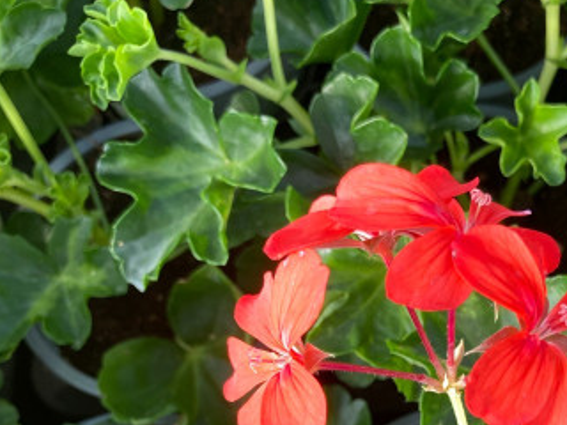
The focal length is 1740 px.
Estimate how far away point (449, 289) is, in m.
0.456
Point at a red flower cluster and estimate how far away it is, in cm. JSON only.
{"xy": [413, 284], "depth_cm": 45.4}
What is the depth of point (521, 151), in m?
0.625
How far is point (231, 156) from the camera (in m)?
0.608
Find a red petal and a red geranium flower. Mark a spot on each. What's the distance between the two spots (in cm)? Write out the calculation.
Red petal: at (388, 200), depth: about 47.1 cm
Red geranium flower: at (415, 216), depth: about 46.7 cm
Difference across the image: about 0.9 cm
Depth difference = 47.1 - 46.7 = 0.4 cm
Straight-line distance = sqrt(difference across the image^2 + depth difference^2) = sqrt(0.9^2 + 0.4^2) = 1.0 cm
